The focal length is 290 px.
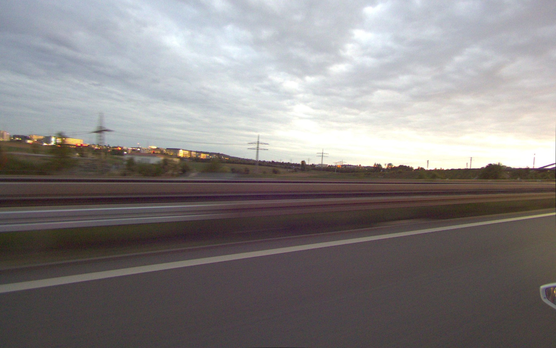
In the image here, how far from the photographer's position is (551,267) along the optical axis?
4.92 metres

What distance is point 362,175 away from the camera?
218 feet

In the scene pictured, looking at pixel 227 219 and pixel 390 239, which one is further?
pixel 390 239

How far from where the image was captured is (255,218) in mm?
6292

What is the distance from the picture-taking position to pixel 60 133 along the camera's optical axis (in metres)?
79.9

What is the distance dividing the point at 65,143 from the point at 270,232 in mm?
94973

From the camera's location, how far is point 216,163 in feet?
154

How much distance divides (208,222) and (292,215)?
222cm

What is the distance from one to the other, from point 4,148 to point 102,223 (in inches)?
3827

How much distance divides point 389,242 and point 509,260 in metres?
2.12

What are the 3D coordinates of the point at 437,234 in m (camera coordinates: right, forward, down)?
(4.11, 7.45, 1.46)

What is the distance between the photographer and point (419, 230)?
26.2ft

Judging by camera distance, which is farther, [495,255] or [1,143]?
[1,143]

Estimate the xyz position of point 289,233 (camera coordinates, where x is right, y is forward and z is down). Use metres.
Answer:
(0.23, 6.82, 1.32)

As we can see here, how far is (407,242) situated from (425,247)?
1.56 feet

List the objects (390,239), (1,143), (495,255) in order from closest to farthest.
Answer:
(495,255), (390,239), (1,143)

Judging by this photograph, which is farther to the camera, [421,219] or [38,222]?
[421,219]

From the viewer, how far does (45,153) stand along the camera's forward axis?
7757 centimetres

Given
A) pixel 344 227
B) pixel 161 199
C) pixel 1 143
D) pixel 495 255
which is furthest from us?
pixel 1 143

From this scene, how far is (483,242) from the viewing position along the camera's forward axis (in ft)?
21.8

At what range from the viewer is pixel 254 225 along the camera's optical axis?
706 centimetres

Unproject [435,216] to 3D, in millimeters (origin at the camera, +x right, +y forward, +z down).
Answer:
(5502, 10088, 1379)

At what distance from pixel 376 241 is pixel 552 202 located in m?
18.2
